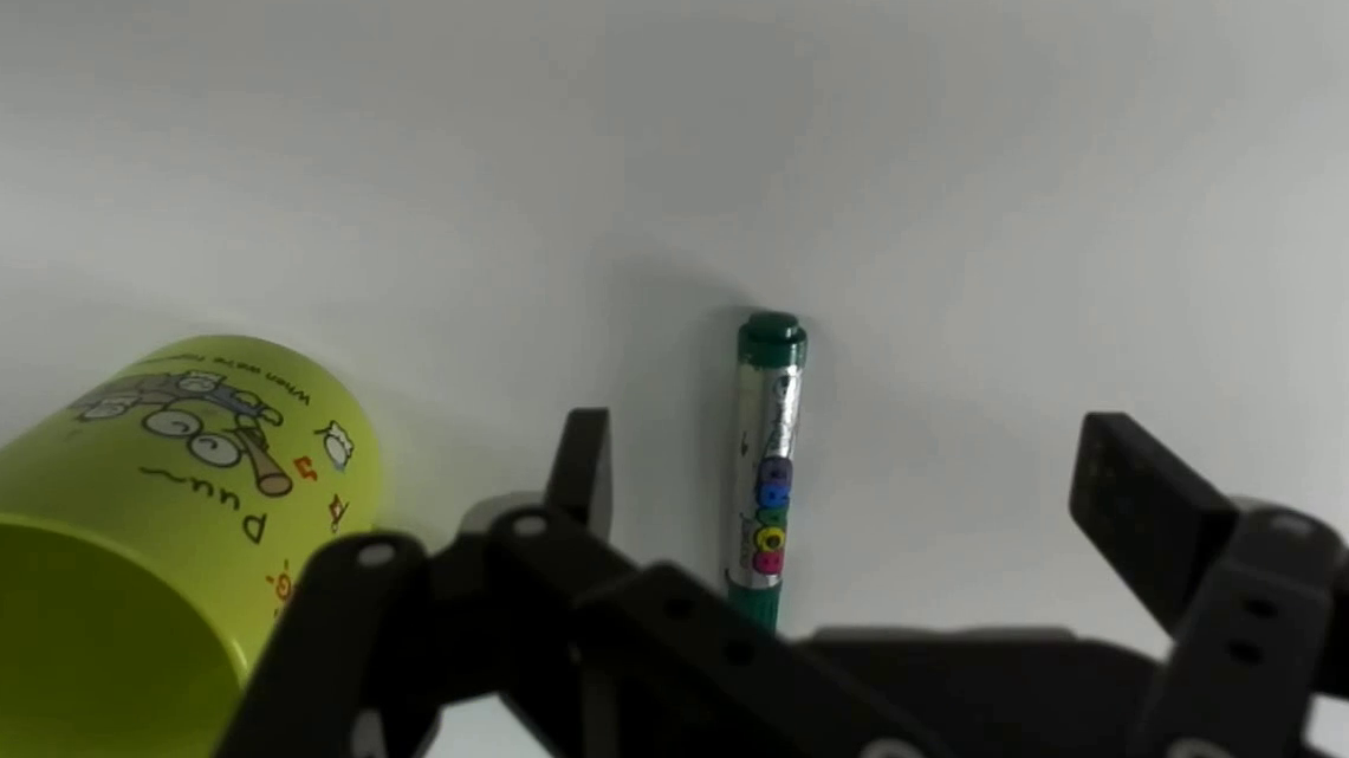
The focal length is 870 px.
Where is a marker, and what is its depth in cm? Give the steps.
Position in the image: (772, 336)
Edges: (733, 467), (793, 472)
Size in the image = √((793 − 733)² + (472 − 467)²) = 60 px
Real size ≈ 1.8 cm
Distance = focal length × real size ÷ size in the image = 870 × 1.8 ÷ 60 = 26.1 cm
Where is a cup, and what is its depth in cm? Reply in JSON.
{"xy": [127, 533], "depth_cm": 16.9}
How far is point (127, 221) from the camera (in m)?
0.239
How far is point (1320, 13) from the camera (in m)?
0.232
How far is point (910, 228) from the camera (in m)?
0.249
